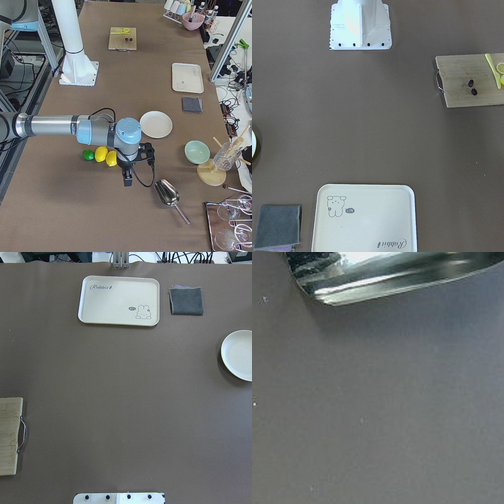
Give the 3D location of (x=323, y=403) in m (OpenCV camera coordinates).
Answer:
(-0.033, 0.015, 0.348)

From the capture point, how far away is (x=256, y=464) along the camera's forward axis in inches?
13.37

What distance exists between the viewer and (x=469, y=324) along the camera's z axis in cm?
36.6

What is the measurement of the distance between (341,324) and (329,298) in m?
0.02

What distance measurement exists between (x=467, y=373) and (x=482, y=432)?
37mm

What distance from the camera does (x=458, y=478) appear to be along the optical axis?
1.185 feet

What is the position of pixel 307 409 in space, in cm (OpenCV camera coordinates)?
(-4.2, 1.9, 34.6)

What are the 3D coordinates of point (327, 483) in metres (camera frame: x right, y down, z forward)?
(-0.031, 0.064, 0.347)

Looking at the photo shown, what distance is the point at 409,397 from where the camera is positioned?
0.36 meters

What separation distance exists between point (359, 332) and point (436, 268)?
57mm

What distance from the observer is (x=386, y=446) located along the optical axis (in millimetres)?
354

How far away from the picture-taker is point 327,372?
0.35 metres

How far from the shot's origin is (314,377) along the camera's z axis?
1.141 feet

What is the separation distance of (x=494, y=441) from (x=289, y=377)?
132mm

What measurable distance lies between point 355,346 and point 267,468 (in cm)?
9.1

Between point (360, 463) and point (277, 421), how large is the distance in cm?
5.7

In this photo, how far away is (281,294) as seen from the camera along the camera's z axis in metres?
0.35

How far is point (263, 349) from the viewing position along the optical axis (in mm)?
343
